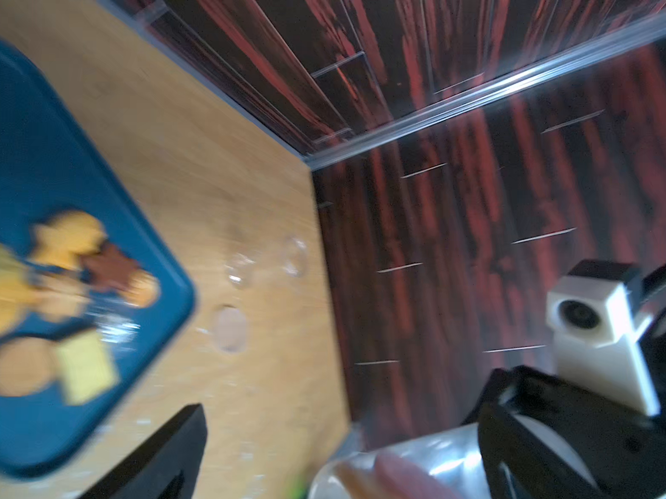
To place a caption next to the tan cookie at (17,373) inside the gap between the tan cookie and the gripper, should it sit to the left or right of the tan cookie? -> right
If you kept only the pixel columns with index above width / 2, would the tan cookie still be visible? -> no
